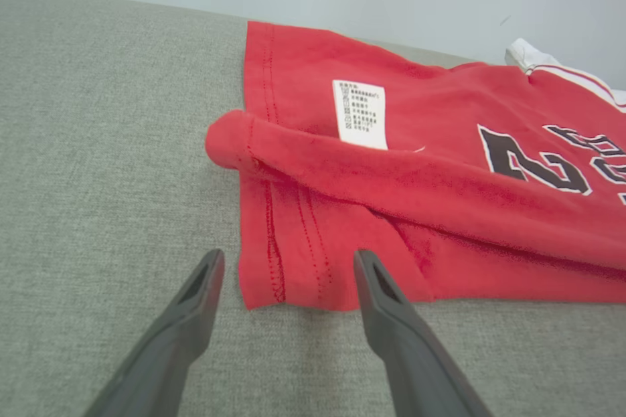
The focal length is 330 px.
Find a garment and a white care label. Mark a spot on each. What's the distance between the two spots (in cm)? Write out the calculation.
Garment: pixel (510, 205), depth ≈ 14.7 cm
White care label: pixel (358, 98), depth ≈ 13.5 cm
Gap across the image ≈ 8.6 cm
Depth gap = 14.7 - 13.5 = 1.2 cm
Total distance = √(gap across the image² + depth gap²) = √(8.6² + 1.2²) = 8.7 cm
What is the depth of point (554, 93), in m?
0.256
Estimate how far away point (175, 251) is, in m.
0.129
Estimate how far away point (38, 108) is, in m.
0.167
